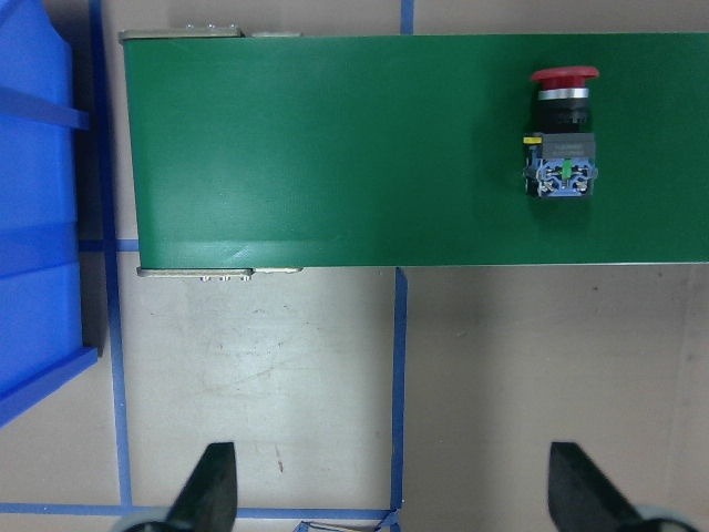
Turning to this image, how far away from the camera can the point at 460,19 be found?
1.290ft

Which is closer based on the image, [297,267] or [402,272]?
[297,267]

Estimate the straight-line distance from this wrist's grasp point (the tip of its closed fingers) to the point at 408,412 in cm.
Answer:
29.4

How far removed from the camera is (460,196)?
348mm

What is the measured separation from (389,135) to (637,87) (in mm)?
166

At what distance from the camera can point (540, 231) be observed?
0.351 metres

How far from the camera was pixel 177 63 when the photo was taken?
33.3cm

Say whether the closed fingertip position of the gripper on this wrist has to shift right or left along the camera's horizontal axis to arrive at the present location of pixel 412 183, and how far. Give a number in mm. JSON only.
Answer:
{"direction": "right", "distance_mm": 25}

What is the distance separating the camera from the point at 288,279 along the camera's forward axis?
0.427 m

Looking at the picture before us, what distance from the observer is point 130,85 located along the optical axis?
0.336 m

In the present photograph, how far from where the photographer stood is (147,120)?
1.115ft

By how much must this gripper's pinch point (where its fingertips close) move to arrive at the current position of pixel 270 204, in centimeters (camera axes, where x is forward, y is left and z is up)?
(18.9, 7.1, 10.1)

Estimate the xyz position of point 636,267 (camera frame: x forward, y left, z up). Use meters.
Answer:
(0.422, -0.229, 0.000)

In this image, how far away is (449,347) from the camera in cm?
43.5

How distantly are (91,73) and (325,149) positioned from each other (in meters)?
0.208

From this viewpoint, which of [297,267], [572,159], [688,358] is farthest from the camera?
[688,358]

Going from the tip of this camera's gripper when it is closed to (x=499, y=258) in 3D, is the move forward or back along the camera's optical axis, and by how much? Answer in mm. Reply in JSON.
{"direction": "forward", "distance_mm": 192}

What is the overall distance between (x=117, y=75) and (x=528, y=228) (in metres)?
0.332

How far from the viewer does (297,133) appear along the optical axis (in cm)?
34.2

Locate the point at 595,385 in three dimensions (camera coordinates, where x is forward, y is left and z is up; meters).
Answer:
(0.439, -0.203, -0.100)

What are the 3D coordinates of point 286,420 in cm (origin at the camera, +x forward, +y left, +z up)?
(44.6, 6.2, -13.2)

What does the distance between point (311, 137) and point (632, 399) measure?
1.139 ft

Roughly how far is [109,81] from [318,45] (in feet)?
0.599

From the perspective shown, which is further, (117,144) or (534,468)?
(534,468)

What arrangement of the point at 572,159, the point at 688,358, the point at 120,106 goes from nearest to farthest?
the point at 572,159 < the point at 120,106 < the point at 688,358

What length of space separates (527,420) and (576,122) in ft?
0.834

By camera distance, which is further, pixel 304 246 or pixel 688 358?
pixel 688 358
